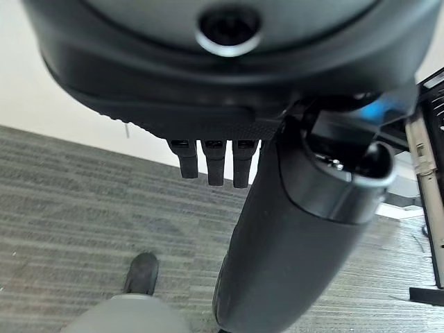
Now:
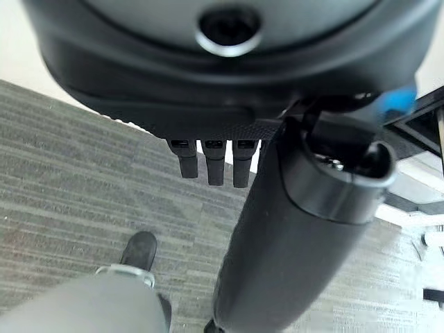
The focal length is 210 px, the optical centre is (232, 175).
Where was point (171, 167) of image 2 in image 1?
[165, 188]
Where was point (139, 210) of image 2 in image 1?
[138, 233]
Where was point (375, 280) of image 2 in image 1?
[378, 277]
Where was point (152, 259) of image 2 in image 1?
[155, 279]
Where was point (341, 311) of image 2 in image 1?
[347, 311]
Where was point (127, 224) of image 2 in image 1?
[129, 247]
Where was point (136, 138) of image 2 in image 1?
[130, 164]
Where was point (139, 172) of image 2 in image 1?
[135, 196]
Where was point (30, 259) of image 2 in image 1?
[40, 290]
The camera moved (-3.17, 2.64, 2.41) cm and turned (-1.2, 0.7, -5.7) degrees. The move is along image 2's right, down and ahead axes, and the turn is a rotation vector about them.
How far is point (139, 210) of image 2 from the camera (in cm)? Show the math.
In image 1: (138, 233)
Lens distortion: small
Corrected for the turn = (138, 233) rotated by (1.2, -0.7, 5.7) degrees = (130, 219)
Parallax in x = 130 - 139 = -9 px, too small to triangulate
Estimated depth ~ 52.5 cm
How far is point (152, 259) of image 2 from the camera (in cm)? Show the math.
In image 1: (155, 279)
Lens distortion: small
Corrected for the turn = (155, 279) rotated by (1.2, -0.7, 5.7) degrees = (143, 266)
Parallax in x = 143 - 152 = -9 px, too small to triangulate
Estimated depth ~ 51.2 cm
